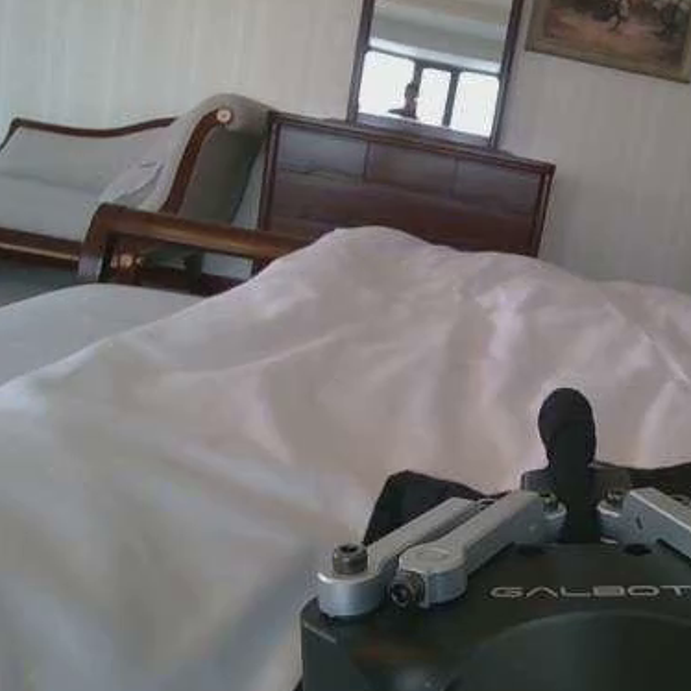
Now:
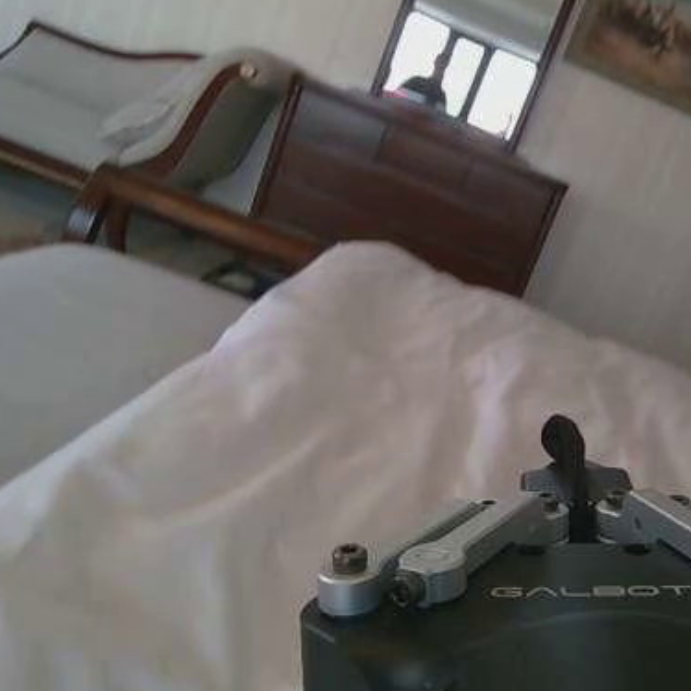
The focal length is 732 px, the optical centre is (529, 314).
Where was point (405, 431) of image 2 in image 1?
[425, 332]
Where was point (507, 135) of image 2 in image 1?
[486, 134]
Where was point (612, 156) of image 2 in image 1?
[592, 133]
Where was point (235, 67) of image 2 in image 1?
[212, 114]
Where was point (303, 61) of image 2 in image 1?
[276, 103]
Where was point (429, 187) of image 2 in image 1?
[421, 196]
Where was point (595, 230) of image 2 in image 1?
[591, 208]
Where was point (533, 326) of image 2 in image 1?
[541, 272]
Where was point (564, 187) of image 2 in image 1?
[551, 168]
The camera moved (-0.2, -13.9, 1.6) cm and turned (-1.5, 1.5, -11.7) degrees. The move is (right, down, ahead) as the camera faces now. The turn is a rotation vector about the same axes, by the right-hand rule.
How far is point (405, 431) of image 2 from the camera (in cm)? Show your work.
Match in image 1: (425, 332)
Lens distortion: small
Corrected for the turn = (425, 332) rotated by (1.5, -1.5, 11.7) degrees = (406, 289)
Disparity in y = 289 − 431 = -142 px
Pixels from centre = 289 − 314 = -25 px
Depth = (focal length × move down − pixels from centre × move ahead) ÷ disparity = (732 × (-13.9) − (-25) × 1.6) ÷ (-142) = (-10174.8 − (-40)) ÷ (-142) = -10134.8 ÷ (-142) = 71.4 cm
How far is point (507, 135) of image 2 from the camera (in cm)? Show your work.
Match in image 1: (486, 134)
Lens distortion: small
Corrected for the turn = (486, 134) rotated by (1.5, -1.5, 11.7) degrees = (506, 106)
Disparity in y = 106 − 135 = -29 px
Pixels from centre = 106 − 314 = -208 px
Depth = (focal length × move down − pixels from centre × move ahead) ÷ disparity = (732 × (-13.9) − (-208) × 1.6) ÷ (-29) = (-10174.8 − (-332.8)) ÷ (-29) = -9842 ÷ (-29) = 339.4 cm
